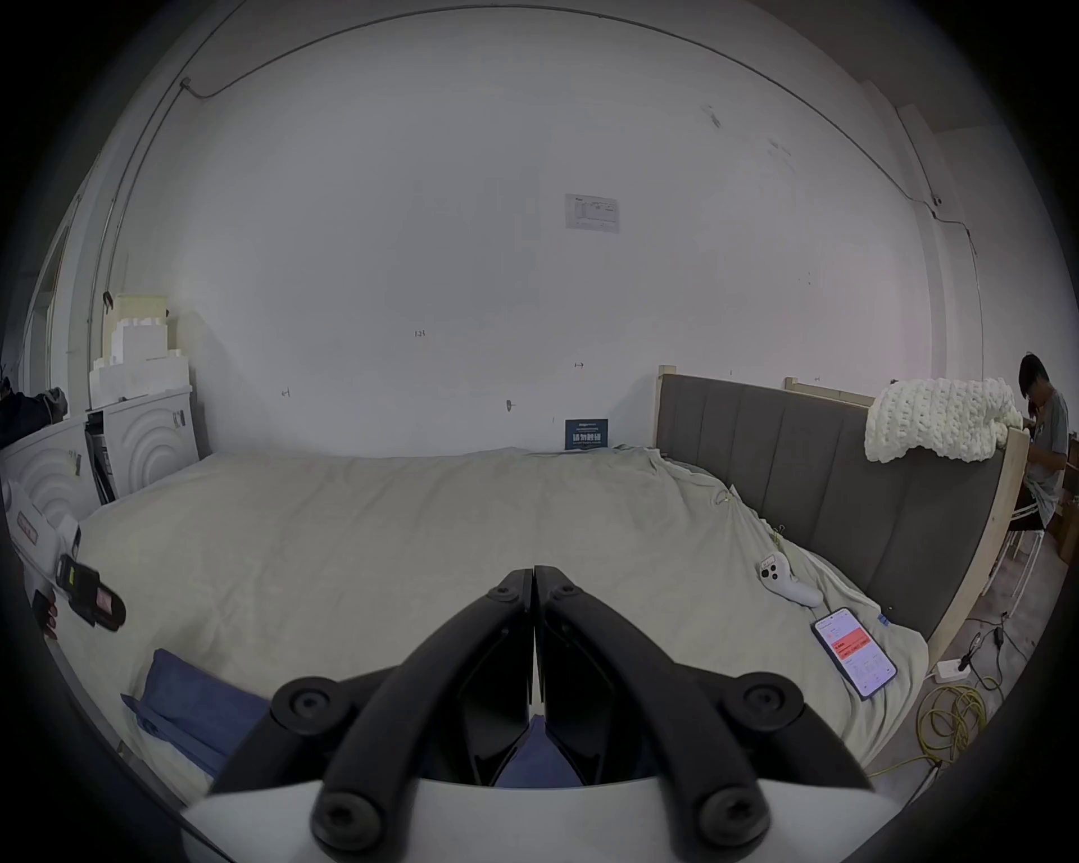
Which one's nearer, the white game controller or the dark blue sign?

The white game controller.

